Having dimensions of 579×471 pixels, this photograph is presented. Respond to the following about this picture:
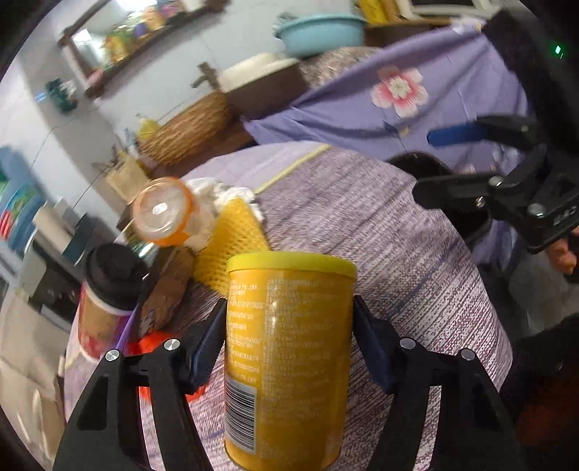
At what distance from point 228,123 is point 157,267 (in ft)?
2.078

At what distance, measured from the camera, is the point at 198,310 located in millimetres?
219

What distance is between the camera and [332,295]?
83mm

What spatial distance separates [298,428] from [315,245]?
0.554 feet

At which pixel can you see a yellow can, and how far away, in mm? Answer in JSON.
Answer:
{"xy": [286, 355], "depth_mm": 73}

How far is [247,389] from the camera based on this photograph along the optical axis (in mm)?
73

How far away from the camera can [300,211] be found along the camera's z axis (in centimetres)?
25.6

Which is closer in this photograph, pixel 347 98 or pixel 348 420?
pixel 348 420

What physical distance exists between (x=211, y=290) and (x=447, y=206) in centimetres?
22.4

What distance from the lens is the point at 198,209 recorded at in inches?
7.05

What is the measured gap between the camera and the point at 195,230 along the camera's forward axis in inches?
7.19

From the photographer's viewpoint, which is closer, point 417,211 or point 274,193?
point 417,211

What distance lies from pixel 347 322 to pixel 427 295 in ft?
0.322

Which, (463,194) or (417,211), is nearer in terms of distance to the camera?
(463,194)

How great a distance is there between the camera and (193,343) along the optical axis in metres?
0.075

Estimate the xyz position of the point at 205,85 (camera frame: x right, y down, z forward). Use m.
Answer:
(-0.382, -0.703, 0.754)

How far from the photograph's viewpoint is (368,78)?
444mm

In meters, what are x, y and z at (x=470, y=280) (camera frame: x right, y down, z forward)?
(0.143, 0.030, 0.132)
